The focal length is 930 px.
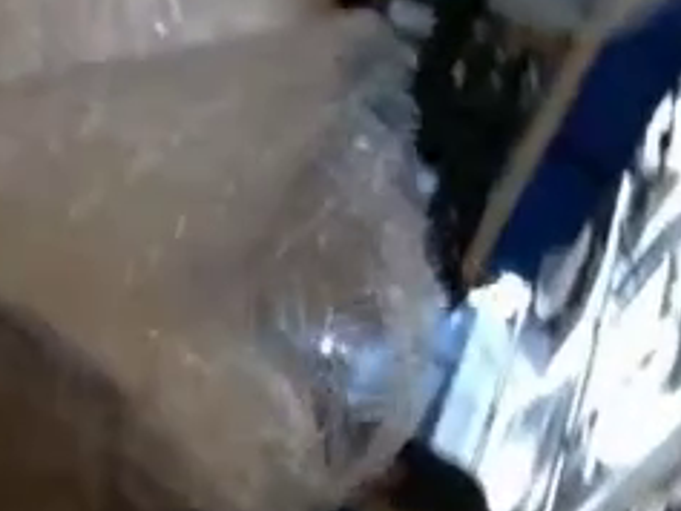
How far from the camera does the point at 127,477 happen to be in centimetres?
8.0

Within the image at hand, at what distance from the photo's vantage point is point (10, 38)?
0.15 m

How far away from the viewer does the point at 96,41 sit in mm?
189

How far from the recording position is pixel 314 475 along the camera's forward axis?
8.8 centimetres

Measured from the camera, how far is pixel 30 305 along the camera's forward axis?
8.0 cm

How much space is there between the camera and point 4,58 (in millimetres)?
155

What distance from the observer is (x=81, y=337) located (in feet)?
0.26

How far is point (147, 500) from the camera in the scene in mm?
80
